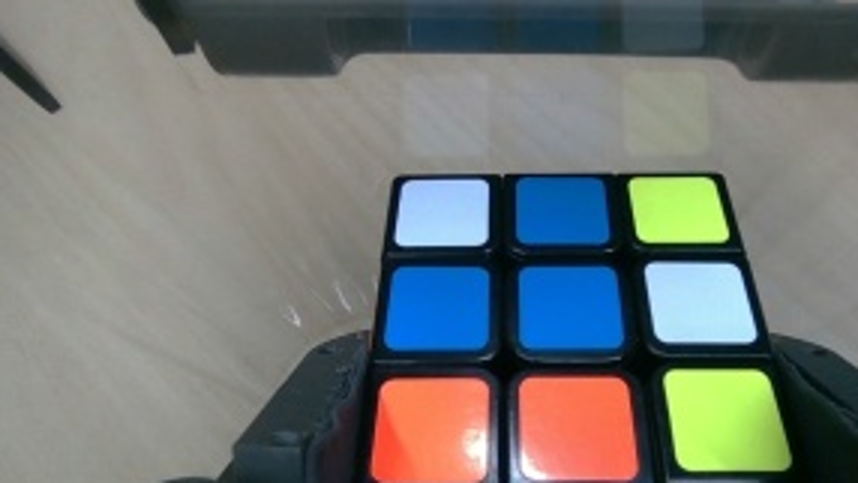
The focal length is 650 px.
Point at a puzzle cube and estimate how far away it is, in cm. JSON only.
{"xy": [577, 379], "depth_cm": 8.7}
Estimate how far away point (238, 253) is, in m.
0.190
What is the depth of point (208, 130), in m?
0.200
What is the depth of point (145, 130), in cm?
20.0
